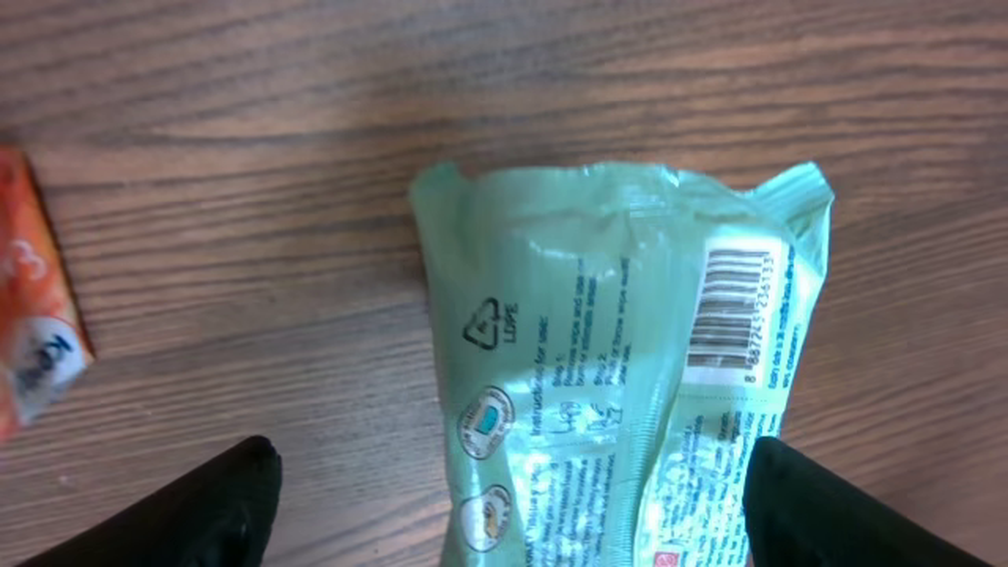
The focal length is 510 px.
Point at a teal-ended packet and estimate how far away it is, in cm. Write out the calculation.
Location: (624, 276)
Edge pixels: (437, 364), (796, 364)
Size in the image = 796 - 437 = 359 px
Real size: about 6.8 cm
Distance from the camera = focal length * real size / size in the image = 510 * 6.8 / 359 = 9.7 cm
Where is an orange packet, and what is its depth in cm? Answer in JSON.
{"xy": [48, 355], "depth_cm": 16.0}
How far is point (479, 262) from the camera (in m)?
0.09
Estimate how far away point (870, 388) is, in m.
0.25
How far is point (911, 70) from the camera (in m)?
0.19
